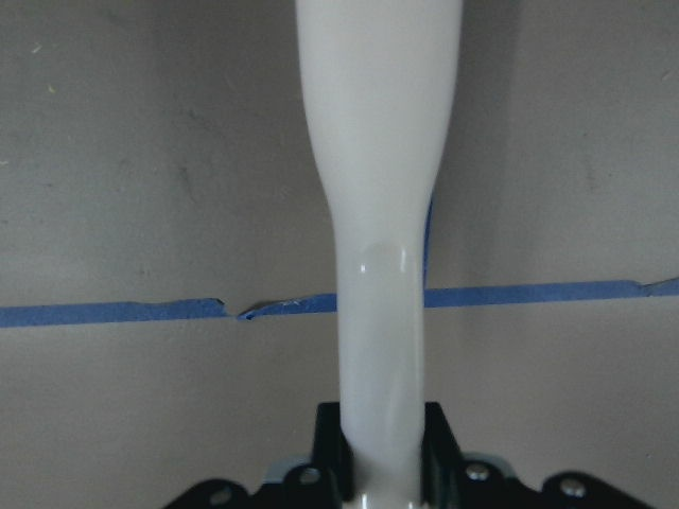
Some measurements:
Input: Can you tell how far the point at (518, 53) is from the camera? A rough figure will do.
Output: approximately 18 cm
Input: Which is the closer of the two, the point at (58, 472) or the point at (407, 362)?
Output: the point at (407, 362)
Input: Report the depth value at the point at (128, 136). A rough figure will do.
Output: approximately 18 cm
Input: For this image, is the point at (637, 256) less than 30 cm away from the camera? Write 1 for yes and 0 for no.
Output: 1
